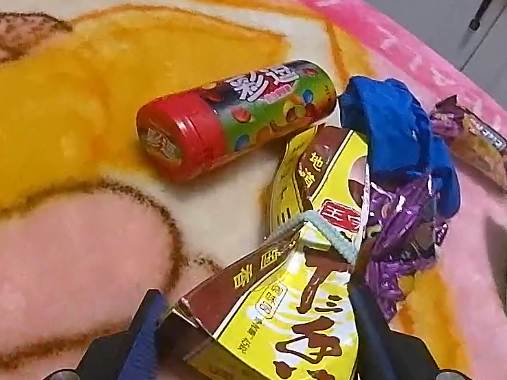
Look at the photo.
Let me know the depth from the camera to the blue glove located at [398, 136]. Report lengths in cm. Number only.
16.9
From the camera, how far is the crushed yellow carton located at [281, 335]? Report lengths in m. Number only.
0.100
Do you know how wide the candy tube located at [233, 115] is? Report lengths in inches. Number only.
1.2
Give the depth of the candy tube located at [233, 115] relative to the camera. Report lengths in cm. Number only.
15.0
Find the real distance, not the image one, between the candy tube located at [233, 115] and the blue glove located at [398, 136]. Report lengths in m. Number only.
0.071
